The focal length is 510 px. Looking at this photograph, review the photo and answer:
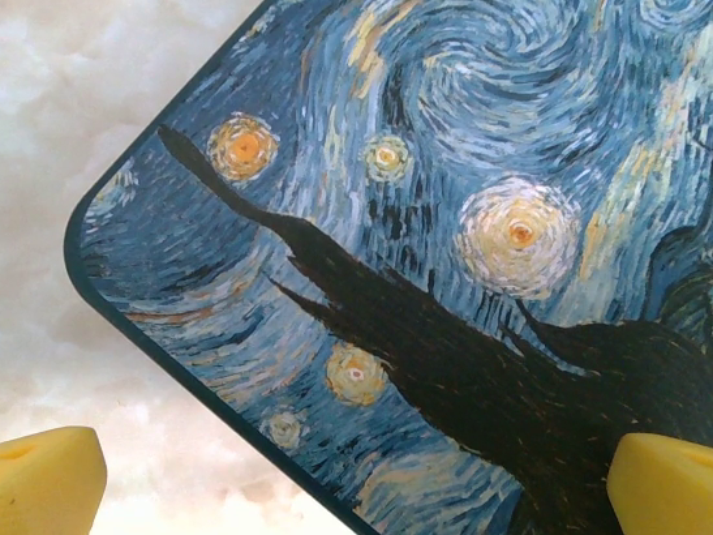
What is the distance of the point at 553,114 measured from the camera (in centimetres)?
9.8

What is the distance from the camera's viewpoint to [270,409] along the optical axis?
0.309 feet

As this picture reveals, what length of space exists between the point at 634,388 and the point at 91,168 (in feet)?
0.557

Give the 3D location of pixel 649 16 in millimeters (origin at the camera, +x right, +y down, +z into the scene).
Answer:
(57, -49, 100)

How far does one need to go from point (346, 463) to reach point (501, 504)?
0.093ft

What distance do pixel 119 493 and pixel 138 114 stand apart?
0.125m

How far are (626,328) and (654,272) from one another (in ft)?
0.039

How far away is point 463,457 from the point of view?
0.091 metres

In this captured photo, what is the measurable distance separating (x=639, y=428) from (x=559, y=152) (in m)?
0.053

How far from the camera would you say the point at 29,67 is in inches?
6.90

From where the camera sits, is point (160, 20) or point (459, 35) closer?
point (459, 35)

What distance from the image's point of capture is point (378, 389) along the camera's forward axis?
0.093 metres

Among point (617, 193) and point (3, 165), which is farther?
point (3, 165)

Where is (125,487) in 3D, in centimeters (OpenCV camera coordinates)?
(-7.3, 7.0, 16.1)

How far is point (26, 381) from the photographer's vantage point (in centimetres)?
16.3

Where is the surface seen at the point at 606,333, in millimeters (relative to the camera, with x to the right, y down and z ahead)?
(46, 12, 93)

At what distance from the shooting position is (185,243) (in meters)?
0.105

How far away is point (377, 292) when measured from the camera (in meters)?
0.095

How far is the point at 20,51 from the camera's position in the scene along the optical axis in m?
0.176

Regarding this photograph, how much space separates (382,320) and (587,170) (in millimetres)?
48

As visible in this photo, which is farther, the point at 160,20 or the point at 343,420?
the point at 160,20
